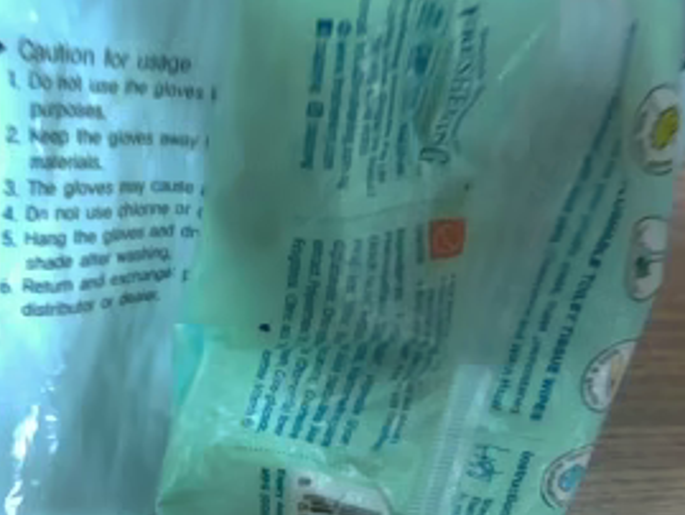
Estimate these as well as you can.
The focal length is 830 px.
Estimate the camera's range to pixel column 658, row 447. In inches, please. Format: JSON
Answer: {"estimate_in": 8.4}
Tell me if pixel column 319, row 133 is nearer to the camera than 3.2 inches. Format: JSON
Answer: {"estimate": false}
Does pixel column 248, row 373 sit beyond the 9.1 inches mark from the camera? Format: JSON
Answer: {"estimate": false}
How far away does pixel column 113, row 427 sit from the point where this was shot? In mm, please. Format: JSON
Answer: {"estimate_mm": 124}
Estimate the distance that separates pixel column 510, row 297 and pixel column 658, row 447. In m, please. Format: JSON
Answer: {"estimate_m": 0.111}
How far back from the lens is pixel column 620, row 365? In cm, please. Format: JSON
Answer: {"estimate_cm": 13.5}
